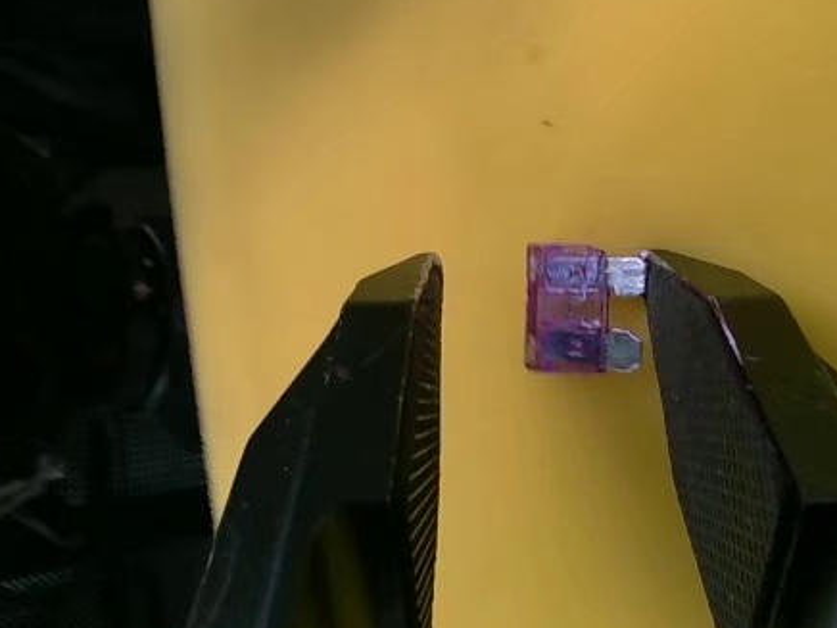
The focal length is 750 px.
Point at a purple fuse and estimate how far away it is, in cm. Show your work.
Location: (573, 277)
Opposite edges: (582, 371), (587, 246)
Size in pixels = √((587 − 582)² + (371 − 246)²) = 125 px
Actual size ≈ 1.6 cm
Distance = focal length × actual size ÷ size in pixels = 750 × 1.6 ÷ 125 = 9.6 cm
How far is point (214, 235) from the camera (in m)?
0.20
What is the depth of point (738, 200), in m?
0.10
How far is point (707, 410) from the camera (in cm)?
7.6
